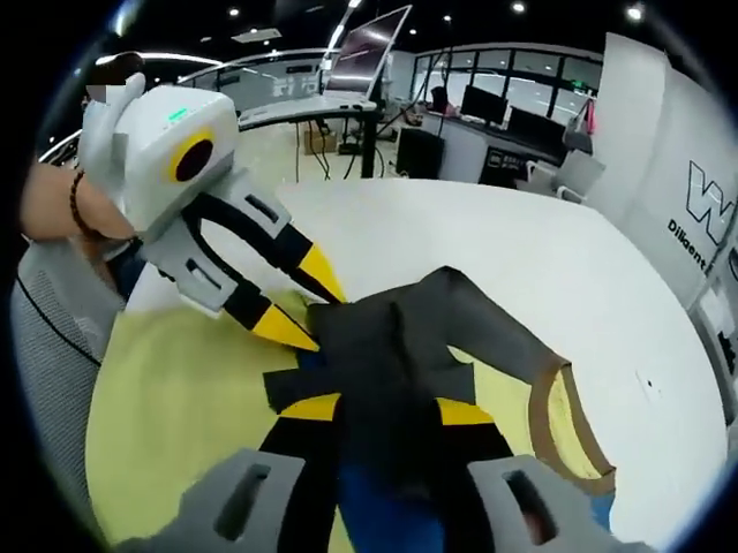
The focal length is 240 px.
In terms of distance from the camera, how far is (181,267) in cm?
10.1

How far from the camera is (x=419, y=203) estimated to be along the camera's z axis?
34.5 centimetres

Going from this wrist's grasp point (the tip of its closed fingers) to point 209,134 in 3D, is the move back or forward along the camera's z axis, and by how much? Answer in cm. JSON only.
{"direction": "back", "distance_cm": 5.8}

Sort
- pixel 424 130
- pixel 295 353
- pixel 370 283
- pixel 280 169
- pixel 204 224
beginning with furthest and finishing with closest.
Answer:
pixel 280 169 → pixel 424 130 → pixel 204 224 → pixel 370 283 → pixel 295 353

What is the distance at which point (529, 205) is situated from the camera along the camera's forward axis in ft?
1.414

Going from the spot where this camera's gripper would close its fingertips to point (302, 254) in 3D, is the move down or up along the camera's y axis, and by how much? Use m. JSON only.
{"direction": "up", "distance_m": 0.077}

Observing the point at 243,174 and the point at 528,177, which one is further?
the point at 528,177

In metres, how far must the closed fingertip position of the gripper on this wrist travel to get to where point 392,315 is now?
0.060

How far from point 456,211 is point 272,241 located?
0.285 meters

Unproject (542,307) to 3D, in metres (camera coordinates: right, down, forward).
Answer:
(0.170, 0.020, 0.220)

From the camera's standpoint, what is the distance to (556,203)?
507 mm

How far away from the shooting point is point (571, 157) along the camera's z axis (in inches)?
53.41

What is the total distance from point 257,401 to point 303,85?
5.906 meters

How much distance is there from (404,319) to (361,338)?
35 mm

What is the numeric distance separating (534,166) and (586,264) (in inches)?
72.88

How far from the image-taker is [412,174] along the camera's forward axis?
7.506ft

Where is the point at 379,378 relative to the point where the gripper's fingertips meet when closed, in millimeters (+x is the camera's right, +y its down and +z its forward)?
(-13, 1, 16)

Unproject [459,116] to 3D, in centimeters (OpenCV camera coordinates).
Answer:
(81.4, -183.2, 204.0)

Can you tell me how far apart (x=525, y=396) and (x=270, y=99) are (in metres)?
6.051

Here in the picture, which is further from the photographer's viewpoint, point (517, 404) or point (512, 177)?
point (512, 177)

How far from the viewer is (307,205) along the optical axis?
1.014 feet

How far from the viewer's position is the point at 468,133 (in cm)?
163.3

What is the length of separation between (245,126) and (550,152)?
2586 millimetres

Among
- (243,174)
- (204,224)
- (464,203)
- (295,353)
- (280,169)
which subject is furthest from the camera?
(280,169)

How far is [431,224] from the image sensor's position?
0.306 metres

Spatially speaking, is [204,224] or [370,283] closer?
[370,283]

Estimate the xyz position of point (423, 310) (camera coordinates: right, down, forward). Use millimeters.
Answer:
(32, 18, 190)
